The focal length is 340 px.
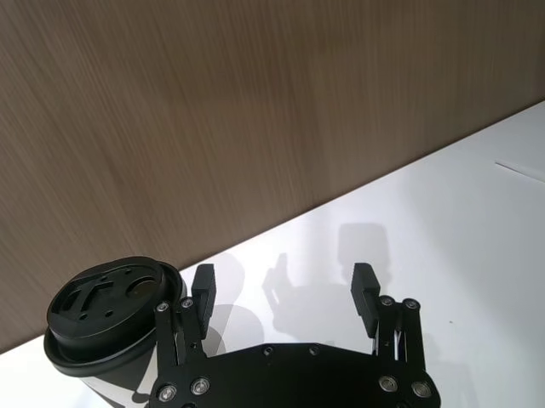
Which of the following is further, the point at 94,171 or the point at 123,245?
the point at 123,245

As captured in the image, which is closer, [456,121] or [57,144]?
[57,144]

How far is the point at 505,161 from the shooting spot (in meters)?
0.442

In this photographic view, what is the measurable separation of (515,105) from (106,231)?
647 mm

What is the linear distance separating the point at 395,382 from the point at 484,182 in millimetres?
387

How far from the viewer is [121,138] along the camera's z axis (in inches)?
12.29

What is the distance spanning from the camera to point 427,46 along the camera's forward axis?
16.66 inches

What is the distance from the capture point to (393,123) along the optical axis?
45.3cm

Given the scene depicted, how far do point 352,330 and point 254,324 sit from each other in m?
0.086

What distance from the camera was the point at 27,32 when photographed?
9.99 inches

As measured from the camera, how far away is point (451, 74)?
462mm

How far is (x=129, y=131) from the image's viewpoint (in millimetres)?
313

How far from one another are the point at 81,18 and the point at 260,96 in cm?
17.0

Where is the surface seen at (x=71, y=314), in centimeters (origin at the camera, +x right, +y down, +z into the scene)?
(-11.9, 6.5, 19.6)

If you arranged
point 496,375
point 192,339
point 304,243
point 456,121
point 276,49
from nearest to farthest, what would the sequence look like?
point 192,339, point 496,375, point 276,49, point 304,243, point 456,121

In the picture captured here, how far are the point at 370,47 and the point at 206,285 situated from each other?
348mm

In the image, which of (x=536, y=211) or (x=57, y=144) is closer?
(x=57, y=144)

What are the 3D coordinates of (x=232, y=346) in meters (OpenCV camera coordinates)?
(-0.034, 0.121, 0.286)

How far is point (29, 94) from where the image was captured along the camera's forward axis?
0.882ft

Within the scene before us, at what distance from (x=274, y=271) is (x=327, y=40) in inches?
10.14

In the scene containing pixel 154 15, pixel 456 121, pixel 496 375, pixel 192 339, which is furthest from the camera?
pixel 456 121

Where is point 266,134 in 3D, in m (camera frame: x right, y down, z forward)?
(-0.005, -0.080, 0.378)

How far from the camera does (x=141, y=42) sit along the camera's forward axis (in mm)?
289
